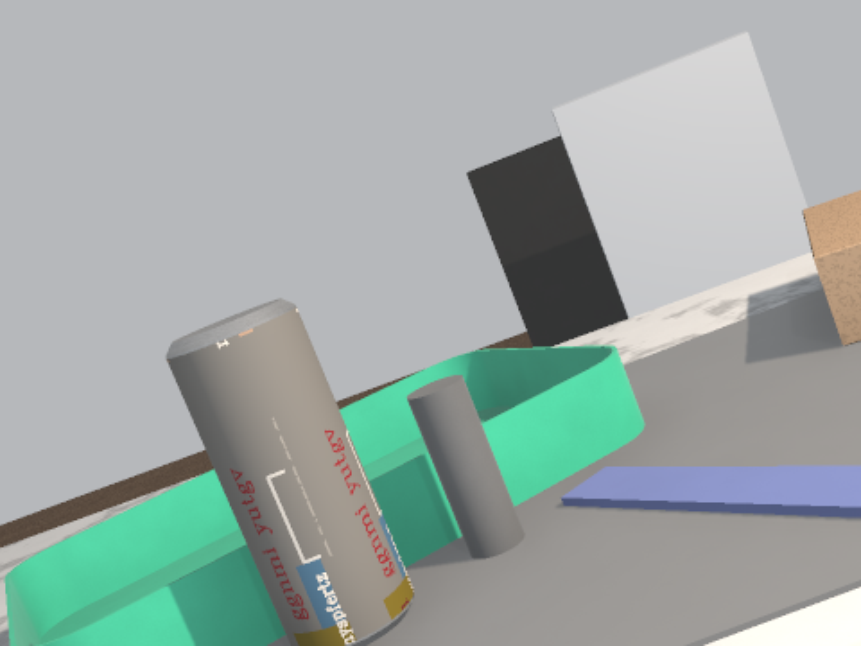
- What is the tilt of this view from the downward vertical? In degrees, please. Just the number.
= 83
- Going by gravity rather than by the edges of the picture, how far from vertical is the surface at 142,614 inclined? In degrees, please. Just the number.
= 0
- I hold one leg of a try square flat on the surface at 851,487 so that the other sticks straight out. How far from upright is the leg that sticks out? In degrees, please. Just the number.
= 0
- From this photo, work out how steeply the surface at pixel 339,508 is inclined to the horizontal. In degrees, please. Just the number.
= 90
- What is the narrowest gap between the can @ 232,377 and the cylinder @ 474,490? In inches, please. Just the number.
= 1.2
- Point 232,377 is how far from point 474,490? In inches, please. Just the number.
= 4.5
